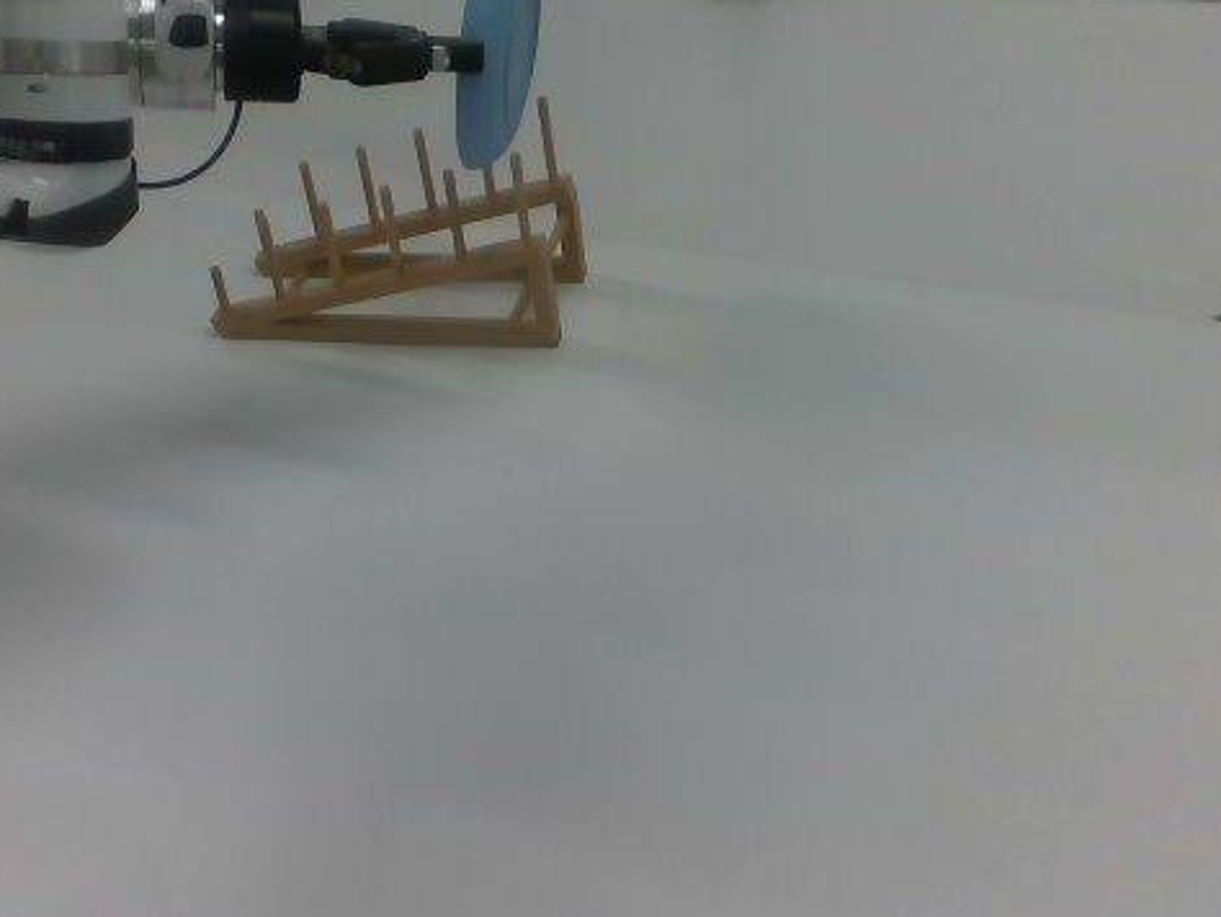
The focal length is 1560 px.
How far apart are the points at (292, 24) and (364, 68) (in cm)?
5.9
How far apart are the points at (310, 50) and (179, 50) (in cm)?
8.6
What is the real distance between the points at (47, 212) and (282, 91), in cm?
19.6
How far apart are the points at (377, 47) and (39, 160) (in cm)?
23.2
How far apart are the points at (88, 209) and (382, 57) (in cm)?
21.9
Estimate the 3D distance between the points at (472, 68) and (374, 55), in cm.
8.8
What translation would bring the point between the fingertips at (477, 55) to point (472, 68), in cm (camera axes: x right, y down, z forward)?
-0.3, 1.0, -0.7
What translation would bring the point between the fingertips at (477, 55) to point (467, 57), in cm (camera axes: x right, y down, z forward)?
-0.7, 0.5, -1.7
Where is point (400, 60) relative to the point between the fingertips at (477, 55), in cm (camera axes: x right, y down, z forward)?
-5.4, 0.4, 0.1
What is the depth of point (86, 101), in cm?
93.2
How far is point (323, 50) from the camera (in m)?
1.03
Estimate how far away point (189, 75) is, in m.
1.02
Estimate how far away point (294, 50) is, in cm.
103.6
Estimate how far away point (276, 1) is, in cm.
104.5
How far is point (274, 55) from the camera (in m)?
1.03
